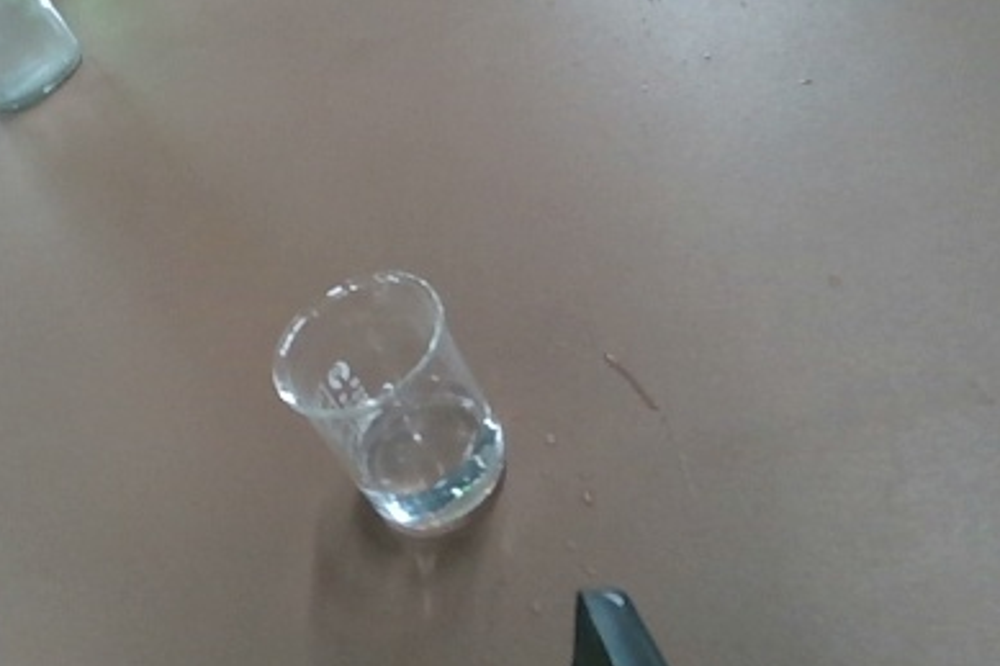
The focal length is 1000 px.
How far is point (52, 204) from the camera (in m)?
0.521
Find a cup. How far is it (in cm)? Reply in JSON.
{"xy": [376, 423], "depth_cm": 25.2}
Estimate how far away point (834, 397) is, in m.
0.262
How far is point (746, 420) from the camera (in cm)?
26.7
